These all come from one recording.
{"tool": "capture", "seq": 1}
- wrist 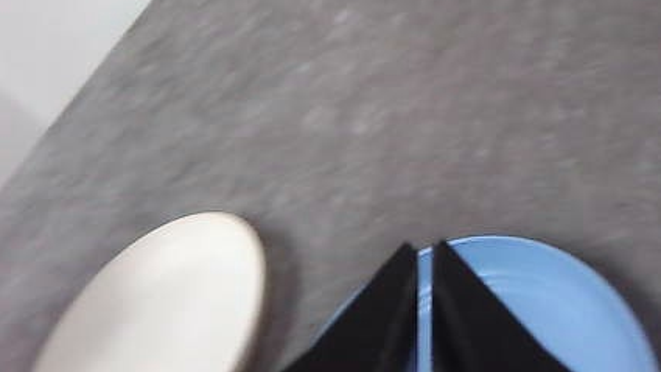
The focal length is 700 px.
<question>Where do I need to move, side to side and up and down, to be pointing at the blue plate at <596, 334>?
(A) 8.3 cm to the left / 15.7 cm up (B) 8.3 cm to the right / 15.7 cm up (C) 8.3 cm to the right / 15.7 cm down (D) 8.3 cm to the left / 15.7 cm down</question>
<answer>(C) 8.3 cm to the right / 15.7 cm down</answer>
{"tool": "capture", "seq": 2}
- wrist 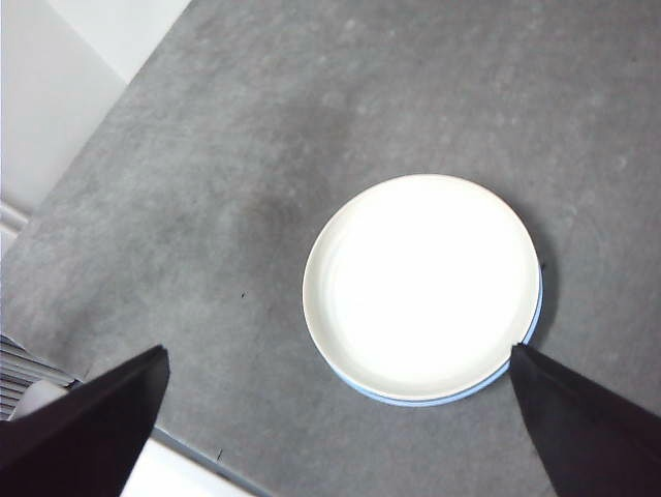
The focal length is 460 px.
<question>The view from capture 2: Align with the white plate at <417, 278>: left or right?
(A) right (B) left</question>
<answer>(A) right</answer>
